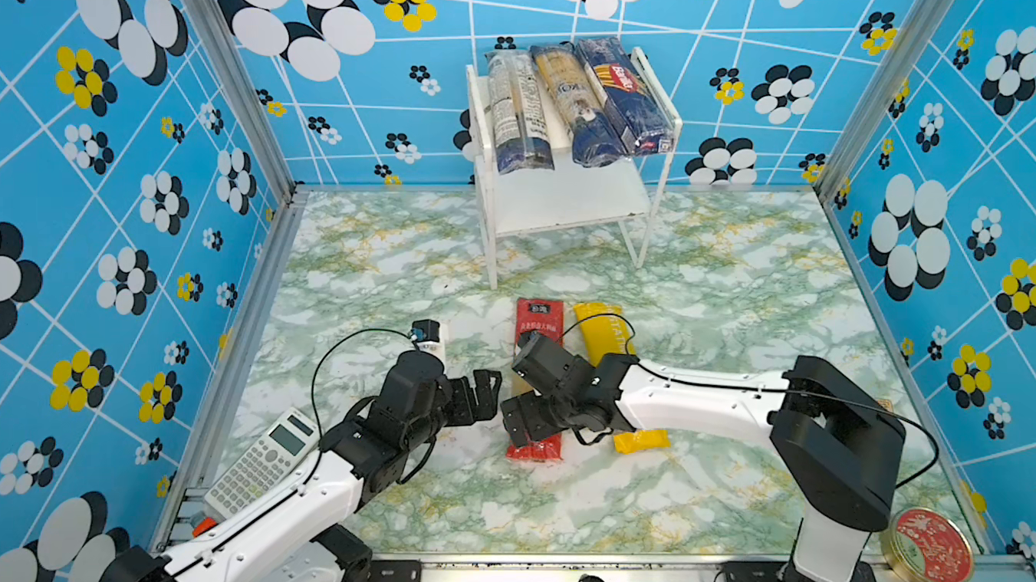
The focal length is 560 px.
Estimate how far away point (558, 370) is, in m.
0.686
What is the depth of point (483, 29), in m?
0.992
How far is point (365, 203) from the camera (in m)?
1.201
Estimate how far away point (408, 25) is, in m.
0.986
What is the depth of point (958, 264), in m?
0.889
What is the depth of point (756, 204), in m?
1.199
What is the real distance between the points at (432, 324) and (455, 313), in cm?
26.9
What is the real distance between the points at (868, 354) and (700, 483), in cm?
39.4
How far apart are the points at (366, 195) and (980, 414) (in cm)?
114.4
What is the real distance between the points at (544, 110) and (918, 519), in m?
0.777
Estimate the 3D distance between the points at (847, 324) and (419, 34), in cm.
92.7
